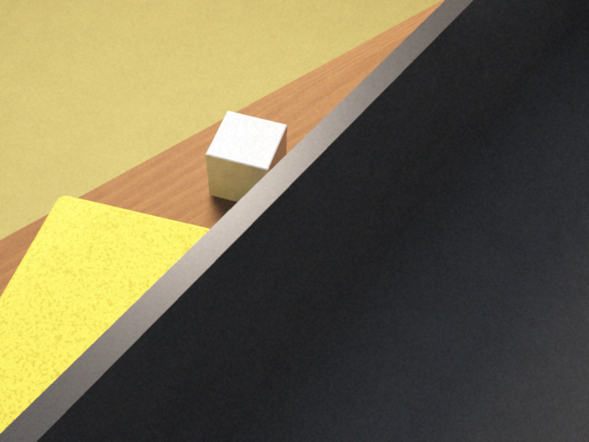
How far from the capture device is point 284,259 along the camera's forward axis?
0.795 feet

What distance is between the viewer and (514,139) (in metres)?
0.391

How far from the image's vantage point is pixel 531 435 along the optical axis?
29.7cm

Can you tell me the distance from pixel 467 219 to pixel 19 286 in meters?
0.196

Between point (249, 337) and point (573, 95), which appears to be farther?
point (573, 95)

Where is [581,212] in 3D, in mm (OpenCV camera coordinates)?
(133, -4, 363)

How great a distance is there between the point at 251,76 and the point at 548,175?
3.192ft

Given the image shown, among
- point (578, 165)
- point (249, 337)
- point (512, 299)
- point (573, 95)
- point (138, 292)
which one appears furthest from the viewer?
point (573, 95)

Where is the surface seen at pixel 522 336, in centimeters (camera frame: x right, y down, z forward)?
(9.4, 4.8, 32.2)

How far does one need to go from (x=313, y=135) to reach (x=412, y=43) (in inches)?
2.10

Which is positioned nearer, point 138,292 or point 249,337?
point 249,337

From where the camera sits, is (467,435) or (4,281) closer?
(467,435)

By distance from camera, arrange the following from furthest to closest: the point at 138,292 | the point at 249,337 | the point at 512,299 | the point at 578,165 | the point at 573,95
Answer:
the point at 573,95, the point at 578,165, the point at 512,299, the point at 138,292, the point at 249,337

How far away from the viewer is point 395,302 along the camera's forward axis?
331mm

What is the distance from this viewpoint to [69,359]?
26.9cm

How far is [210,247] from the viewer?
0.202 meters

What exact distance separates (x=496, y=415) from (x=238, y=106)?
100.8 cm

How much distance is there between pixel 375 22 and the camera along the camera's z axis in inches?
55.08

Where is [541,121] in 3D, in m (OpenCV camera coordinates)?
(0.126, -0.051, 0.399)

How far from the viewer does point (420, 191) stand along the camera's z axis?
34.3cm

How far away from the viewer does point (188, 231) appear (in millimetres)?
303

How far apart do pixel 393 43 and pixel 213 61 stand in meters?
0.923

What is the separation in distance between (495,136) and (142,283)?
19.9 centimetres
